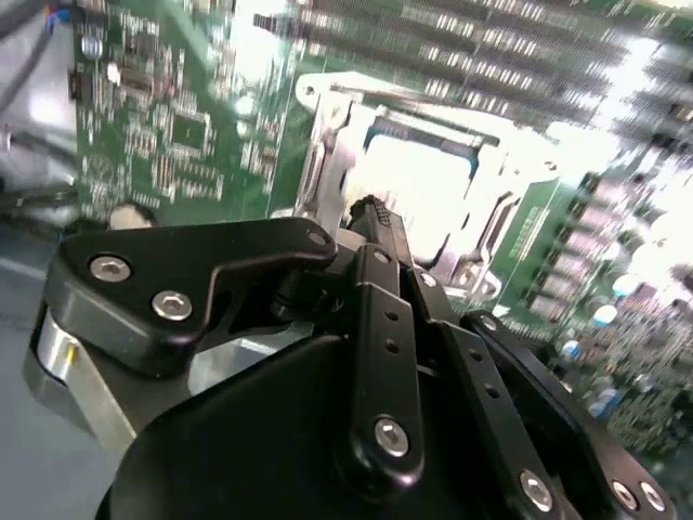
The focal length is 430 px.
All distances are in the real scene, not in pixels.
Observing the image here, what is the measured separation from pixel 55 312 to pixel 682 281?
210 millimetres

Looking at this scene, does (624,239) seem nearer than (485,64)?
No

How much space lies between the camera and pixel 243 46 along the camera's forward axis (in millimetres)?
160

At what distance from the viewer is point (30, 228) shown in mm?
233

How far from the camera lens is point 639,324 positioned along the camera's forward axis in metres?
0.182

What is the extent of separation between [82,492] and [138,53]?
158mm

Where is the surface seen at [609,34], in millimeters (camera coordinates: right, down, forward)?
(85, -72, 137)

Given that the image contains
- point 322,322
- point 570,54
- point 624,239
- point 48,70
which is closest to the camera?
point 322,322

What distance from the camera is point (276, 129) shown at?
0.171 metres

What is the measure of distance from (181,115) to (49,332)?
0.125 metres

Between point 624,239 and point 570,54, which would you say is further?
point 624,239

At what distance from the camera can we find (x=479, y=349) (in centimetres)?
10.0

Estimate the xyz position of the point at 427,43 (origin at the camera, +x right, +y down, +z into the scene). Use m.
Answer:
(0.028, -0.073, 0.147)

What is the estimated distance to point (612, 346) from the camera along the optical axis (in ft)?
0.619

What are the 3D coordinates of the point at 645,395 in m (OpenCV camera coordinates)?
(0.140, 0.065, 0.197)

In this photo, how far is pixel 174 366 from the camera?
2.88 inches

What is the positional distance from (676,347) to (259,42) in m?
0.213

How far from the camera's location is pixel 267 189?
0.601ft

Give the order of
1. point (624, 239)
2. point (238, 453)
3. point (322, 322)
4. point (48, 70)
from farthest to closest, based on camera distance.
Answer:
point (48, 70)
point (624, 239)
point (322, 322)
point (238, 453)

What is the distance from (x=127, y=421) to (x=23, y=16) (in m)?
0.143

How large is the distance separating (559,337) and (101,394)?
181 mm

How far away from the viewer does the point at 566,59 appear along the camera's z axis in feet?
0.467

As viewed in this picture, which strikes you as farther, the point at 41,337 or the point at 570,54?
the point at 570,54
